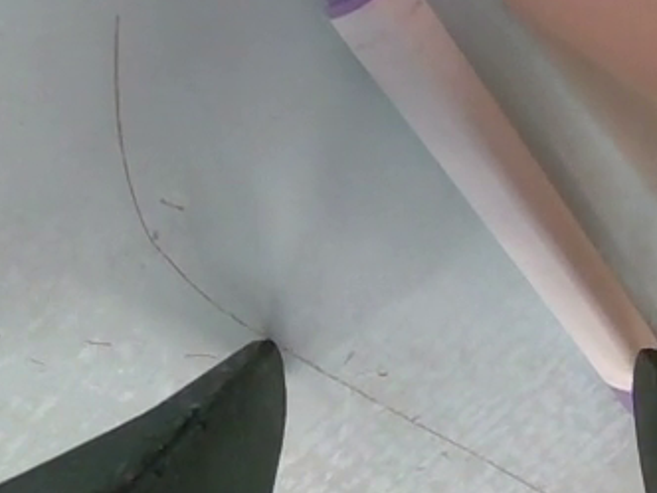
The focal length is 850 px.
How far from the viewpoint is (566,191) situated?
0.14m

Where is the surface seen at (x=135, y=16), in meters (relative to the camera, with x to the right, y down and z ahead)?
(-0.027, -0.033, 0.130)

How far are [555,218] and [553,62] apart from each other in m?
0.03

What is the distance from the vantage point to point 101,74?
133 mm

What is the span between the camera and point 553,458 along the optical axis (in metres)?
0.17

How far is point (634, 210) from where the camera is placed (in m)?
0.15

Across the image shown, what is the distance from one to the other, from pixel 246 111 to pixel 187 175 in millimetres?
14

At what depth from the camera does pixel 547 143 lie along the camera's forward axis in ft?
0.46

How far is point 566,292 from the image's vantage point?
14.7cm

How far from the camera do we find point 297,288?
149 mm

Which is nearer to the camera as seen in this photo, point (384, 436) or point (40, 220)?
point (40, 220)

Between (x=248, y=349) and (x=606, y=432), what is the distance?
0.07 m

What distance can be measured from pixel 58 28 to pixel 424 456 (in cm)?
9.9

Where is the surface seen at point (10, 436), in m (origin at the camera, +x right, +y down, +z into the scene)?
(-0.055, 0.034, 0.159)

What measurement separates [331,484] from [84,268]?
0.06 meters

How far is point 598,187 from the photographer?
0.471 feet

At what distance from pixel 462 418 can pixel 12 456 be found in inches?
3.21

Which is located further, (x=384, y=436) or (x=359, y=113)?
(x=384, y=436)

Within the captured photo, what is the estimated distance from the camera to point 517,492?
0.562 feet

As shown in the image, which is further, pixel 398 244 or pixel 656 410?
pixel 398 244

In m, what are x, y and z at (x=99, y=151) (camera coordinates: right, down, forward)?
(-0.034, -0.015, 0.138)
